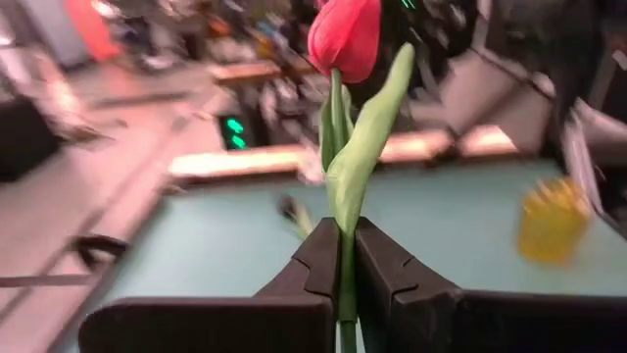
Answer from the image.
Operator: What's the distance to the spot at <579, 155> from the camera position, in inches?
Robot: 19.8 in
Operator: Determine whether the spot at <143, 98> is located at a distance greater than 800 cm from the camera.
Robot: Nope
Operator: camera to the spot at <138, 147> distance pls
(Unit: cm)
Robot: 313.1 cm
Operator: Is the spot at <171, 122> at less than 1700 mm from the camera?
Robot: Nope
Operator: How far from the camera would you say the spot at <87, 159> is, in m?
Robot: 3.036 m
